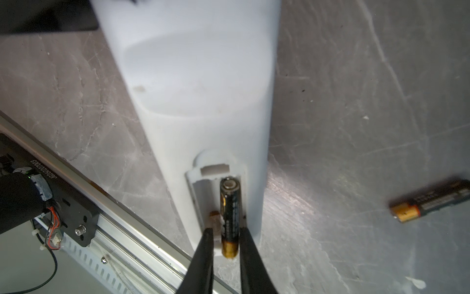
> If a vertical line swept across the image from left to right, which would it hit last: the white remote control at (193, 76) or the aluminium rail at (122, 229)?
The white remote control
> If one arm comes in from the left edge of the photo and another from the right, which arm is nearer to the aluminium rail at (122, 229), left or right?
Left
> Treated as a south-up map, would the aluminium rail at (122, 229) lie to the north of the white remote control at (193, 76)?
Yes
